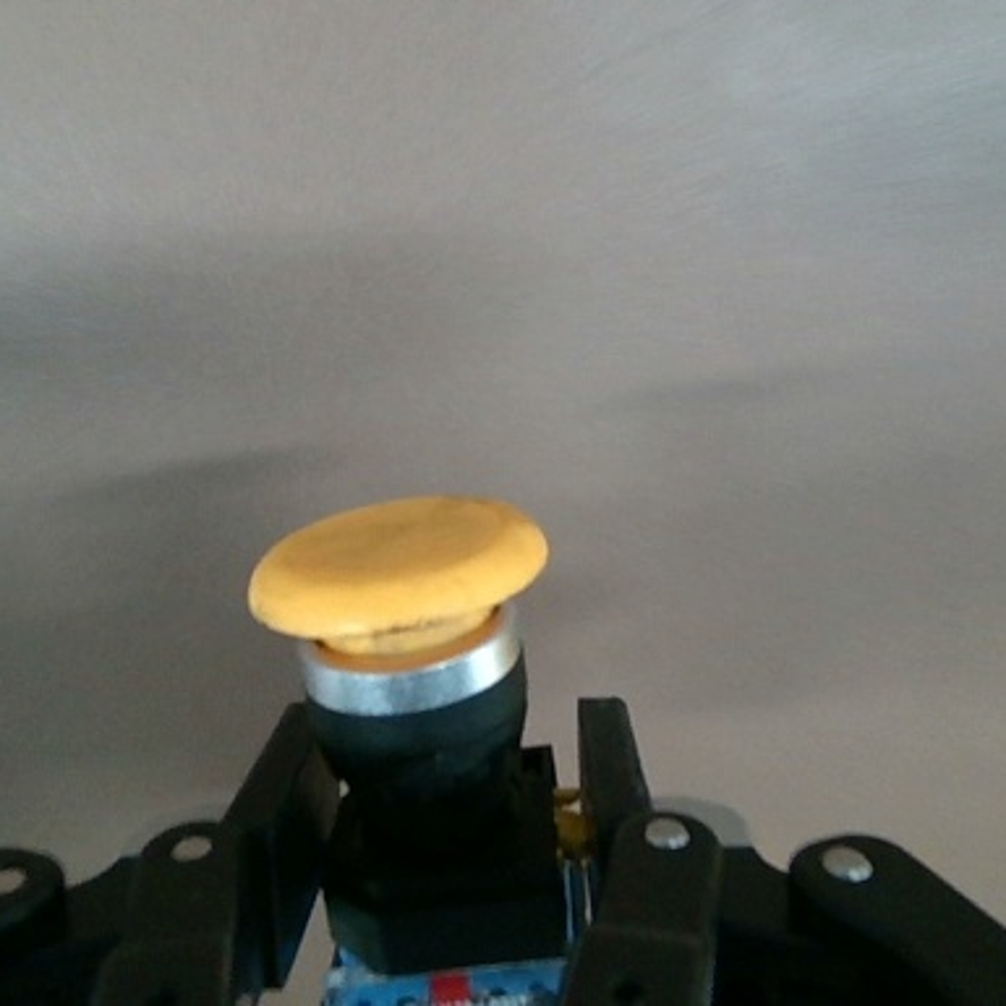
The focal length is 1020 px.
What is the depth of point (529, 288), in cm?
22.4
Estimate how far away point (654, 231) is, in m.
0.22
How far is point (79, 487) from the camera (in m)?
0.23
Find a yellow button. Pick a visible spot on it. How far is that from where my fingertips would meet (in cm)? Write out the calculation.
Where the fingertips would meet: at (454, 751), depth ≈ 16.4 cm
Yellow button: at (395, 576), depth ≈ 12.6 cm
Forward = object depth − fingertip depth = 12.6 − 16.4 = -3.8 cm
Right of the fingertips ≈ -0.5 cm
Down from the fingertips ≈ -3.6 cm
Distance = √(forward² + right² + down²) = √((-3.8)² + (-0.5)² + (-3.6)²) = 5.3 cm
